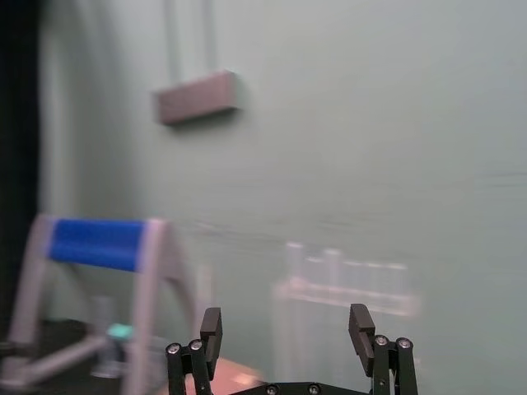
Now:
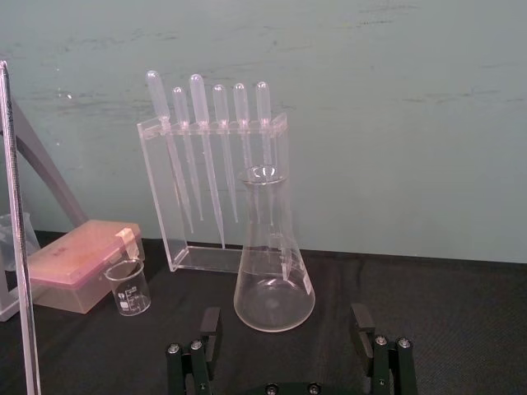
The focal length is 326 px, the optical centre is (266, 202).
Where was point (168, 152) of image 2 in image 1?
[295, 309]
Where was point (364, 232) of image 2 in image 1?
out of view
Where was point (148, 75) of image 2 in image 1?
[290, 245]
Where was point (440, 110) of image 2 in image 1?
out of view
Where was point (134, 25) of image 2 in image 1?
[266, 175]
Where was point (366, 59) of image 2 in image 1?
[491, 217]
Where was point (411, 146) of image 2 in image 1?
out of view
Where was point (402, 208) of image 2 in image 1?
out of view
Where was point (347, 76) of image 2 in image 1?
[470, 231]
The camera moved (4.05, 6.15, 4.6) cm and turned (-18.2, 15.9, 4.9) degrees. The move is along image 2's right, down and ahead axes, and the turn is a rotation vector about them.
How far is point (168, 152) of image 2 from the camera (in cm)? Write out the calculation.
Match in image 1: (295, 309)
Lens distortion: small
Without the rotation = (295, 309) rotated by (18.2, -15.9, -4.9) degrees = (208, 203)
Shift in y = 203 − 152 = 51 px
Pixels from centre = 203 − 202 = 1 px
Depth = (focal length × move down − pixels from centre × move ahead) / shift = (326 × 6.15 − 1 × 4.6) / 51 = (2004.9 − 4.6) / 51 = 2000.3 / 51 = 39.2 cm
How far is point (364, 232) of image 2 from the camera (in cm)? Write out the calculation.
Match in image 1: out of view, so can't triangulate
Depth ≈ 68.3 cm
